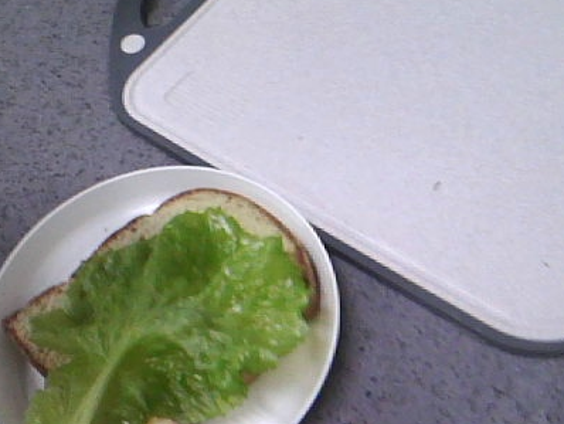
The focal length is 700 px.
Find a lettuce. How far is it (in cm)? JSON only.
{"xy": [190, 309], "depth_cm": 31.5}
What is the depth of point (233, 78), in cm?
42.1
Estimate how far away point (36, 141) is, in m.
0.440
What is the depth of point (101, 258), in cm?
36.0
